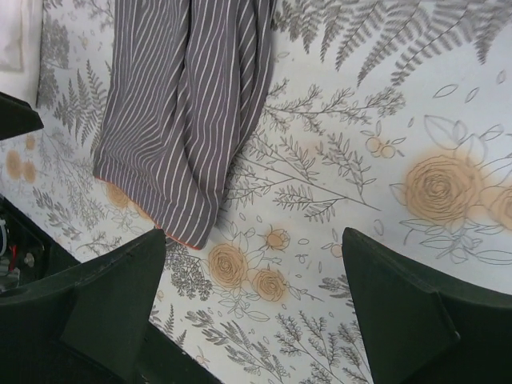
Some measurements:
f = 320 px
[request] Which gripper side, left or right, should face away from the orange hem located at x=97, y=178 for a sideways push, as the camera sees it?
[reply] Right
[request] In the camera image, with column numbers increasing rightward, does the orange hem located at x=97, y=178 have a larger or smaller column number than the gripper?
[reply] Smaller
